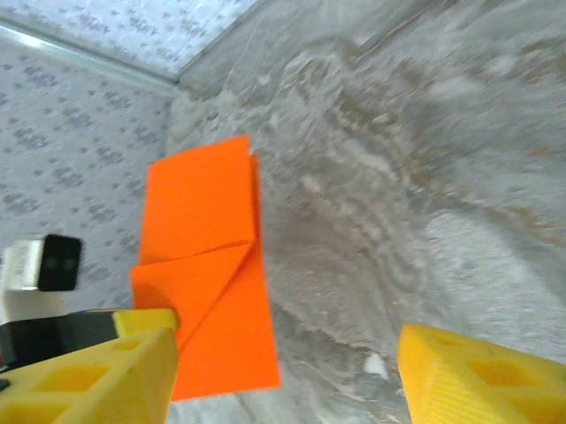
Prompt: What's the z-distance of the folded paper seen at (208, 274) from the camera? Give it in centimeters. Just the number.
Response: 24.4

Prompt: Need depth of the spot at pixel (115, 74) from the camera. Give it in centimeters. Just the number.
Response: 69.2

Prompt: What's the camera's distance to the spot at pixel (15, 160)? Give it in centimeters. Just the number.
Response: 58.9

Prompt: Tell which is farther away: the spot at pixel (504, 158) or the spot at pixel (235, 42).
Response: spot at pixel (235, 42)

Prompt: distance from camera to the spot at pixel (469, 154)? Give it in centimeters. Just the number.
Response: 23.6

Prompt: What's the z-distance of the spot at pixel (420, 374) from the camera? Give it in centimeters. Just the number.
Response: 8.0

